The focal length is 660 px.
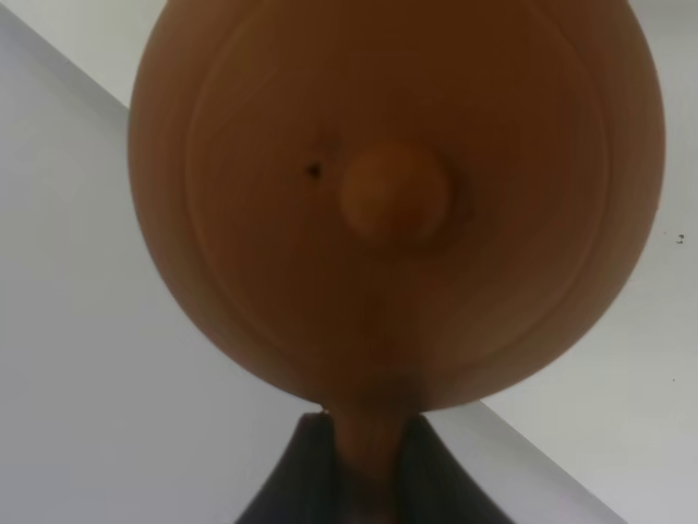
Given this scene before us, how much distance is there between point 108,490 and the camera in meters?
0.403

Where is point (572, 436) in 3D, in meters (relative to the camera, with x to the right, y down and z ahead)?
(0.138, 0.108, 0.410)

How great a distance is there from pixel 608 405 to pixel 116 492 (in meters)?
0.290

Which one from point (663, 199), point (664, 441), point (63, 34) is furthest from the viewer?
point (664, 441)

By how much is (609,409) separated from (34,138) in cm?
32.4

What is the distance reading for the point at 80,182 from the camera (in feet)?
1.090

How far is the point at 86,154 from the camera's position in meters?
0.330

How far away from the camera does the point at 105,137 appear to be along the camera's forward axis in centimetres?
33.3

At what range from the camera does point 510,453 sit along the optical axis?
1.496 ft

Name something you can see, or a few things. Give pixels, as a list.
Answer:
- round reddish-brown clay teapot [398, 197]

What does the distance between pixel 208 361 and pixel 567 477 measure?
10.20 inches

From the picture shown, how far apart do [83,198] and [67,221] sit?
0.014 m

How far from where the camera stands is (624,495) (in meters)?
0.453

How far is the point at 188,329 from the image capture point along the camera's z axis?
0.382 metres

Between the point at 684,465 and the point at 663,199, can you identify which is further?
the point at 684,465

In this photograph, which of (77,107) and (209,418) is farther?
(209,418)

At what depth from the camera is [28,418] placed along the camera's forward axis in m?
0.365

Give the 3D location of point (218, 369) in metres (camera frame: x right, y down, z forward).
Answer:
(-0.077, 0.066, 0.397)
